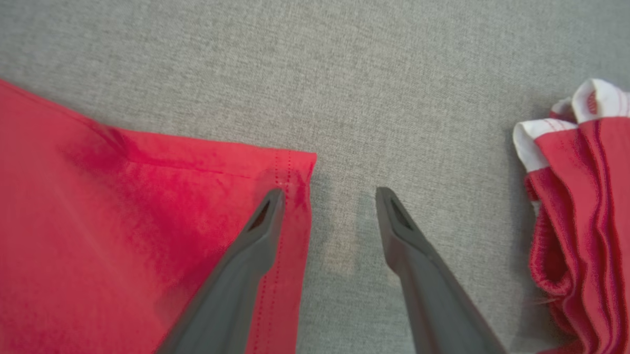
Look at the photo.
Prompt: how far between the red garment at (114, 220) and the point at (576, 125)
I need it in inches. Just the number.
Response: 8.8

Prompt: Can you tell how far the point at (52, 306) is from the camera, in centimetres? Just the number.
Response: 10.5

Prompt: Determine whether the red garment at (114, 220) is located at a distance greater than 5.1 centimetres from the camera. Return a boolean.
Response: true

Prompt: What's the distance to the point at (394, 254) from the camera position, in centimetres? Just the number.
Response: 8.7

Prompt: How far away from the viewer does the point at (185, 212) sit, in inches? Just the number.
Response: 4.5

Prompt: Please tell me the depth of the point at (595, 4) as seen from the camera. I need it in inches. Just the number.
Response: 6.9

